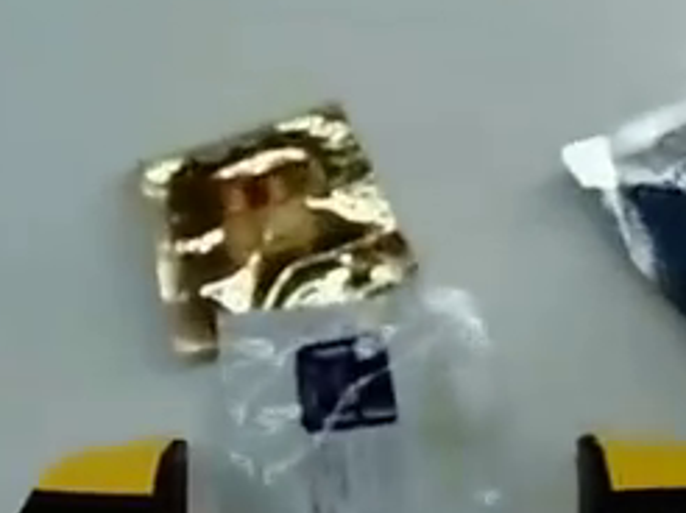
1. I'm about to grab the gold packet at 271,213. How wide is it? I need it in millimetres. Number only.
63
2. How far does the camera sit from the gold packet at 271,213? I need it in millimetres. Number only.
156
